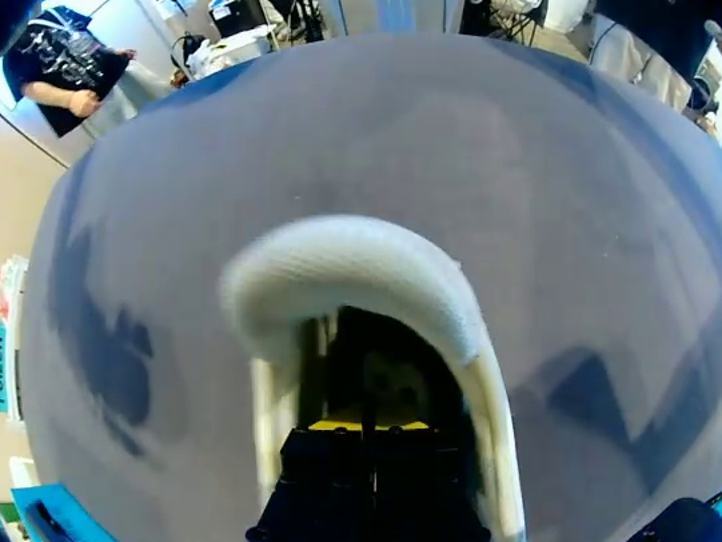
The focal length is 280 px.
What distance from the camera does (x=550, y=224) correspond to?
0.156 metres

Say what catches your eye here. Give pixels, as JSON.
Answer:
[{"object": "white padded collar", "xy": [346, 266]}]

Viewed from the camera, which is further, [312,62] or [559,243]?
[312,62]

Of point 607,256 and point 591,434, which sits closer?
point 591,434

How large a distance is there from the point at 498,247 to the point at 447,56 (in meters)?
0.222

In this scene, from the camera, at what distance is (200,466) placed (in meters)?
0.142

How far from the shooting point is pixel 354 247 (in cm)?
4.1

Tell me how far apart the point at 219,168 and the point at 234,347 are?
152 mm

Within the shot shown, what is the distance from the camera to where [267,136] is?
8.42 inches

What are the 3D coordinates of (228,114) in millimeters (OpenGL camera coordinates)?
(-137, 165, -238)

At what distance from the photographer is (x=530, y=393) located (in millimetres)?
129

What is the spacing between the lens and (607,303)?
13.4cm

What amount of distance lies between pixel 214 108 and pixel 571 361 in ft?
1.298

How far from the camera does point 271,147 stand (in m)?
0.209

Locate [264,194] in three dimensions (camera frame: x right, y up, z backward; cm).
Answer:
(-7.0, 5.7, -19.4)

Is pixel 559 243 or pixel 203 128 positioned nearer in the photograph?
pixel 559 243

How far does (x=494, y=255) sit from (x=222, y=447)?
0.707ft

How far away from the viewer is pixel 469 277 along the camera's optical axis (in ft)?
0.509
